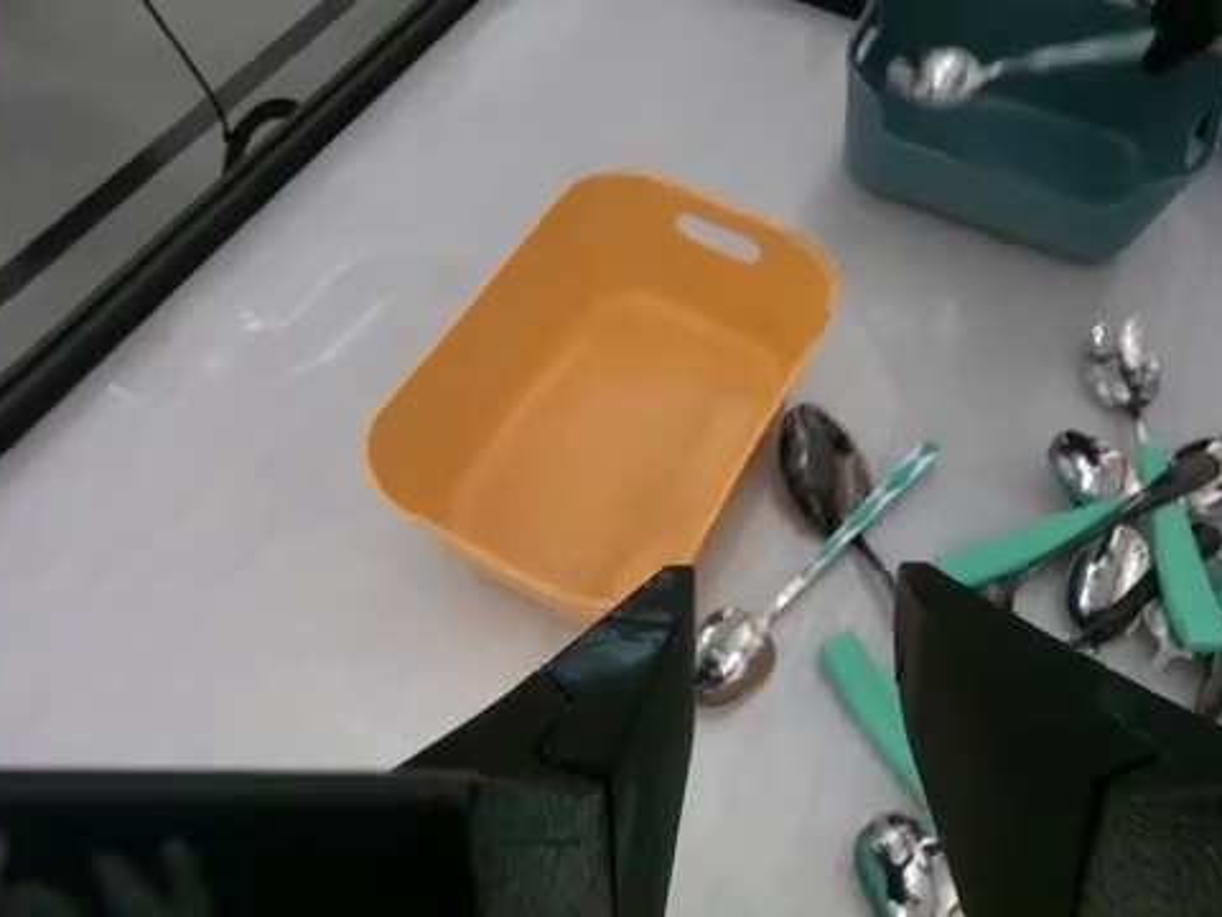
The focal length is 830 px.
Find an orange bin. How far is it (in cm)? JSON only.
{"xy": [568, 429], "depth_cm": 42.5}
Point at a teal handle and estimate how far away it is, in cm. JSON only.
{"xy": [1192, 607], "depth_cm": 36.3}
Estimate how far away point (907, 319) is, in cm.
47.0
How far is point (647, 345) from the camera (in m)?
0.451
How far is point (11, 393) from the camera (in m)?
0.410
